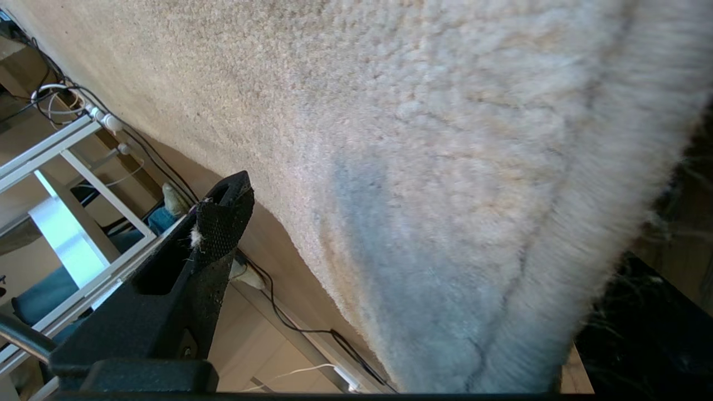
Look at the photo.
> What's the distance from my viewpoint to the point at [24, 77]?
Roughly 122.9 cm.
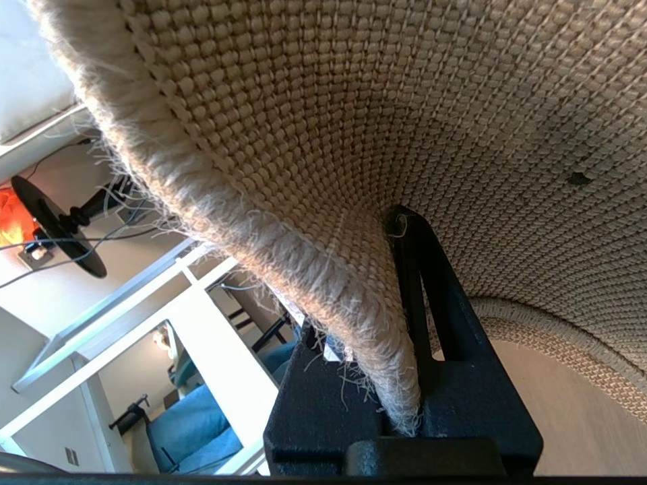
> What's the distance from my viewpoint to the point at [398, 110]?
Roughly 12.9 cm.
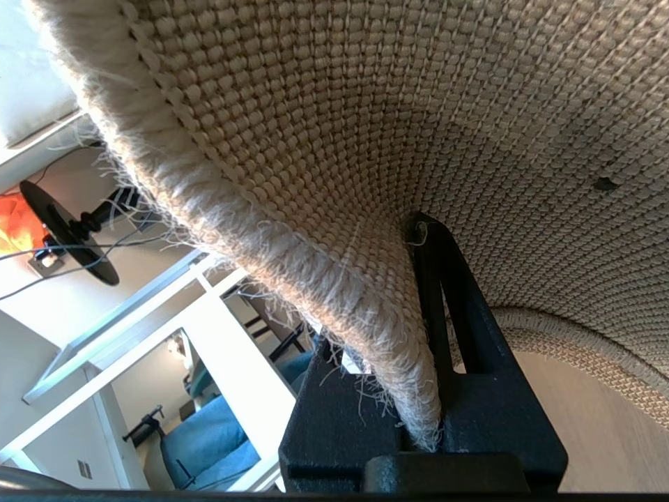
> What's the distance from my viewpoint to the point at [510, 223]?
Roughly 15.3 cm.
